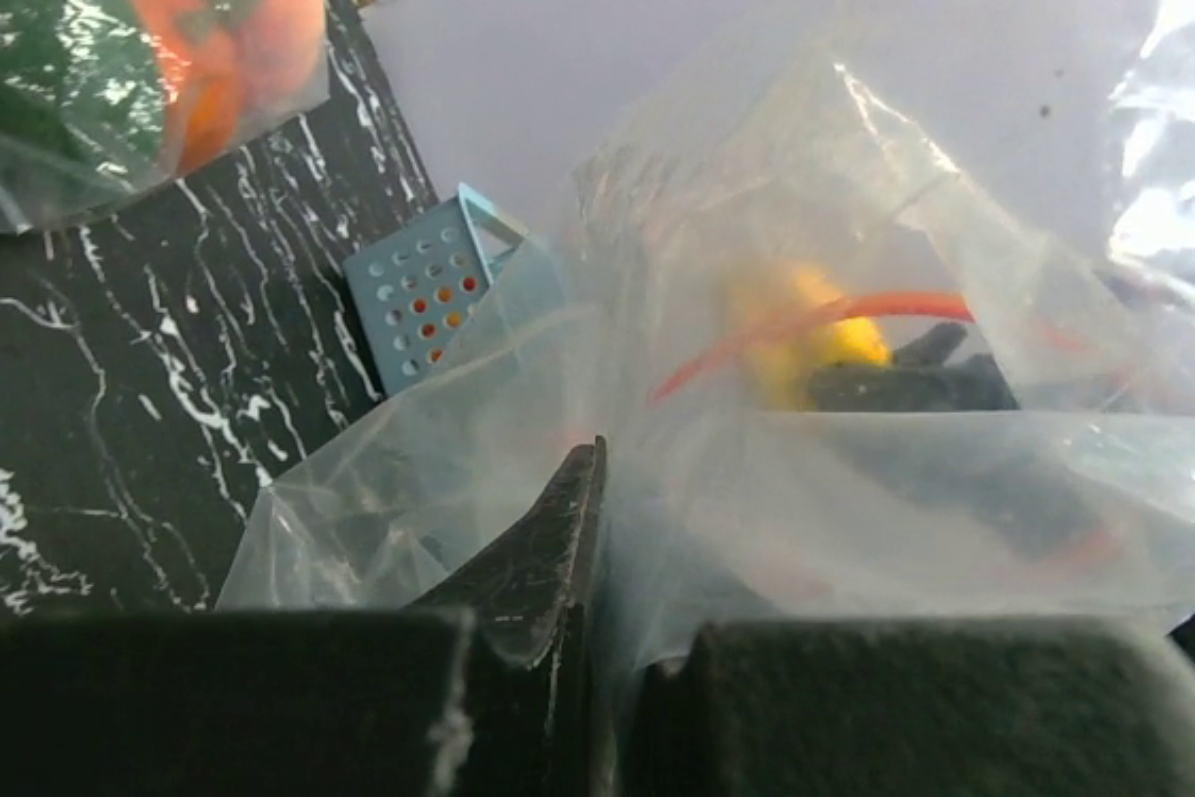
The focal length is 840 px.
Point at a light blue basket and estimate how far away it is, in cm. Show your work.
Position in the image: (419, 283)
Edges: (369, 342), (479, 194)
Apparent span = sqrt((479 - 369)^2 + (342 - 194)^2) = 184 px
Actual span: about 10.5 cm
Distance = focal length * actual span / apparent span = 840 * 10.5 / 184 = 47.9 cm
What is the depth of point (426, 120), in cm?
78.6
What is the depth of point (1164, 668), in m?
0.033
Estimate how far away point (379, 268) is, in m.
0.461
